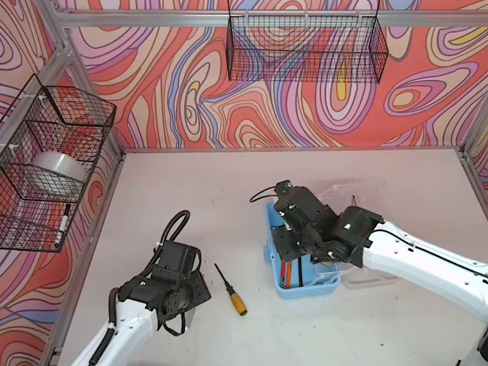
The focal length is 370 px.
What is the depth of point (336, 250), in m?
0.538
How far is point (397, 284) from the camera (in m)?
0.936
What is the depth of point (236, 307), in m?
0.877
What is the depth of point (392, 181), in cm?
115.9
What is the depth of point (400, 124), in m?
1.219
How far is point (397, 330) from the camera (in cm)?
86.2
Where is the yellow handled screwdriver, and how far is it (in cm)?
(239, 306), 88.1 cm
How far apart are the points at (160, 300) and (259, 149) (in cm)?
77.3
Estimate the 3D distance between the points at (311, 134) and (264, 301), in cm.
59.1
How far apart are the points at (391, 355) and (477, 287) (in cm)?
44.6
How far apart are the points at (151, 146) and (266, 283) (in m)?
0.663
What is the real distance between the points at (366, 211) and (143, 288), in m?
0.375
